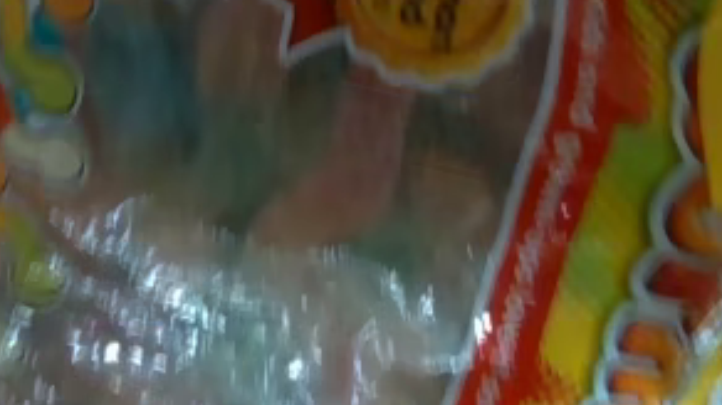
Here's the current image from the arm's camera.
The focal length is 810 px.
i need the depth for the spot at 710,1
[A] 4.4 inches
[B] 2.2 inches
A
Could you check if the spot at 307,300 is closer to the camera than 2 inches?
[A] No
[B] Yes
A
How far is the spot at 307,300 located from the spot at 63,240?
[A] 1.5 inches
[B] 3.3 inches
A
How far is the spot at 241,137 to the spot at 16,70?
[A] 1.3 inches
[B] 0.7 inches
[C] 2.6 inches
A
